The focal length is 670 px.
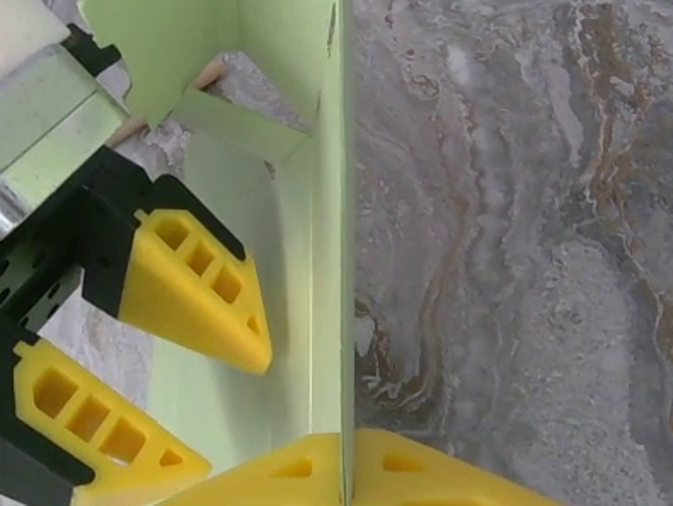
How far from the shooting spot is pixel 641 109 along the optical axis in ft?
1.193

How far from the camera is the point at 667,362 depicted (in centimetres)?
31.2

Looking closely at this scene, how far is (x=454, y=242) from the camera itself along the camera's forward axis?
367 mm

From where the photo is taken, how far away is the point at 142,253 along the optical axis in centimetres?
20.7

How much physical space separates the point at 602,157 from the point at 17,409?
310 mm

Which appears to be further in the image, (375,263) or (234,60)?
(234,60)

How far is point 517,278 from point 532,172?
6.3cm

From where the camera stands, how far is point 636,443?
30.3 cm

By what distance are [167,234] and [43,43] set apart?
80 millimetres

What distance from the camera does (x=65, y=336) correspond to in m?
0.418

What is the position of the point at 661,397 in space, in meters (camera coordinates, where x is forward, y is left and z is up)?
(0.307, -0.149, -0.066)

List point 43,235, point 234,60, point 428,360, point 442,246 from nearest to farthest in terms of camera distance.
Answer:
point 43,235, point 428,360, point 442,246, point 234,60

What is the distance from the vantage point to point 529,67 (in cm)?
39.6

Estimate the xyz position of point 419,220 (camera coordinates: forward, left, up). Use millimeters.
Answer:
(378, -47, 19)

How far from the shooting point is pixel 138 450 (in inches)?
7.20

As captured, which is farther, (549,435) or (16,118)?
(549,435)

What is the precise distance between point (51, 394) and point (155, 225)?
2.27 inches

